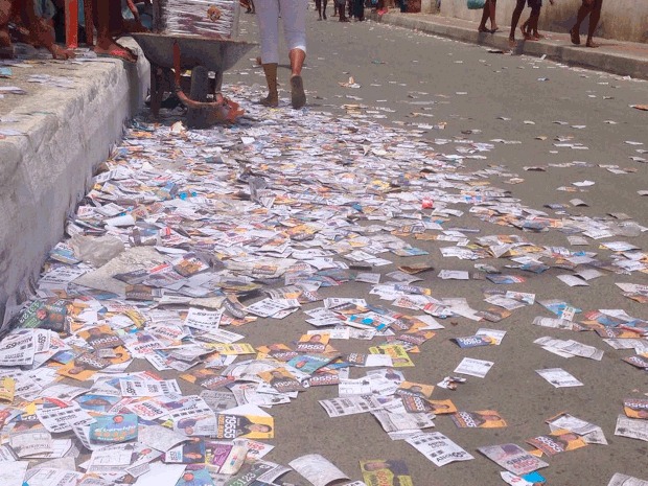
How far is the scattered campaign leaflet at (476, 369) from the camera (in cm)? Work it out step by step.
Edge pixels: (453, 371), (493, 363)
Real size ≈ 12.9 cm
Size in the image = √((493 - 453)² + (371 - 363)²) = 41 px
Focal length ≈ 840 px
Distance = focal length × real size / size in the image = 840 × 12.9 / 41 = 264.3 cm
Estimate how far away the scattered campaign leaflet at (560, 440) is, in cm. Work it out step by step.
Edge pixels: (527, 441), (586, 445)
Real size ≈ 15.8 cm
Size in the image = √((586 - 527)² + (445 - 441)²) = 59 px
Distance = focal length × real size / size in the image = 840 × 15.8 / 59 = 224.9 cm
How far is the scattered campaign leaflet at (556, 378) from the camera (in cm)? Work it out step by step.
Edge pixels: (535, 371), (583, 384)
Real size ≈ 15.2 cm
Size in the image = √((583 - 535)² + (384 - 371)²) = 50 px
Distance = focal length × real size / size in the image = 840 × 15.2 / 50 = 255.4 cm
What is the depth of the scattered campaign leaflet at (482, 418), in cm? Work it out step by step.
Edge pixels: (452, 419), (504, 419)
Real size ≈ 14.4 cm
Size in the image = 504 - 452 = 52 px
Distance = focal length × real size / size in the image = 840 × 14.4 / 52 = 232.6 cm
